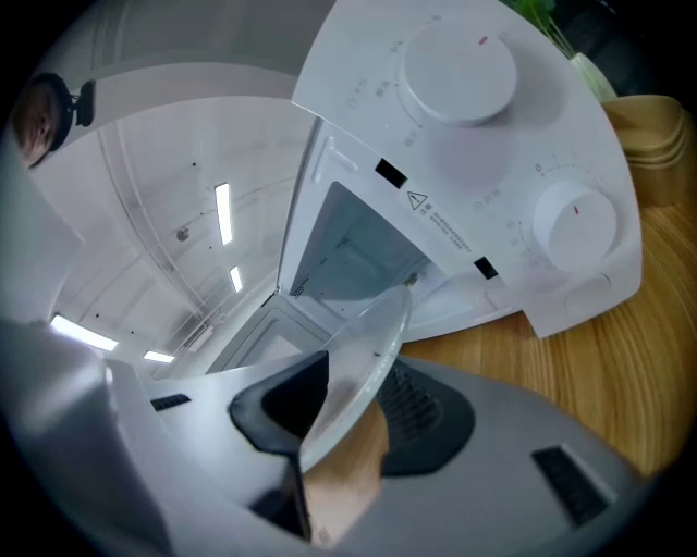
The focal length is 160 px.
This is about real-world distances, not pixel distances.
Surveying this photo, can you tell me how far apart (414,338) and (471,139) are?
10.21 inches

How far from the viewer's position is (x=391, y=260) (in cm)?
46.5

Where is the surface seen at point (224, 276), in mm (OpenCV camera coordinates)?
(-3362, 77, 3643)

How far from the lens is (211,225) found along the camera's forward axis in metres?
2.43

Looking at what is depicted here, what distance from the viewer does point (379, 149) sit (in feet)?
0.30

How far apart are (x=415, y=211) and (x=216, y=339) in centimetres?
530.3

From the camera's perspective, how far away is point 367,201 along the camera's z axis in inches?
4.90

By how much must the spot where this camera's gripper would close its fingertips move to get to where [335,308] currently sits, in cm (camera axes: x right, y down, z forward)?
(-3.6, 3.0, 28.0)

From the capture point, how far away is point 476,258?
112mm

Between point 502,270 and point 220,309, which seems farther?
point 220,309

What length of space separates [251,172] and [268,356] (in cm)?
338.8

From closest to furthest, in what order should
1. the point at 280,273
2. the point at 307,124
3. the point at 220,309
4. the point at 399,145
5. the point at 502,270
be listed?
the point at 399,145, the point at 502,270, the point at 280,273, the point at 307,124, the point at 220,309

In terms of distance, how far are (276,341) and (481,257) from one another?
1.158 feet

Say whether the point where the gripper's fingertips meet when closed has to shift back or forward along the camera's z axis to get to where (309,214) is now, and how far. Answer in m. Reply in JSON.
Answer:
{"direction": "forward", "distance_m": 0.053}

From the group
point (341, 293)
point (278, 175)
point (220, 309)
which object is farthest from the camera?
point (220, 309)

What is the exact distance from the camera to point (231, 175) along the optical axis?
2.13 metres

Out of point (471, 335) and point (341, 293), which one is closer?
point (471, 335)

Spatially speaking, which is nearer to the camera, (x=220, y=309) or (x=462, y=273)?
(x=462, y=273)

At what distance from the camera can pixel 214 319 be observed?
137.72 inches

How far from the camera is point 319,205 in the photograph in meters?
0.15

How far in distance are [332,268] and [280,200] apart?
402.0cm

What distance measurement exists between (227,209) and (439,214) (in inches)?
107.30

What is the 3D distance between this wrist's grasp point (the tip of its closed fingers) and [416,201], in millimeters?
116

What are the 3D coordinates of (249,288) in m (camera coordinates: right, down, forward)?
(-3.100, 0.446, 4.415)

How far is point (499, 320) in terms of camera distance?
0.15 metres

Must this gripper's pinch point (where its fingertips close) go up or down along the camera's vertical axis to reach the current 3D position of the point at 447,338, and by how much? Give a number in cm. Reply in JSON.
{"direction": "down", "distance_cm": 3.9}

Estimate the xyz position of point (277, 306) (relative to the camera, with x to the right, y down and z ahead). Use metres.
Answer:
(-0.159, 0.067, 0.318)
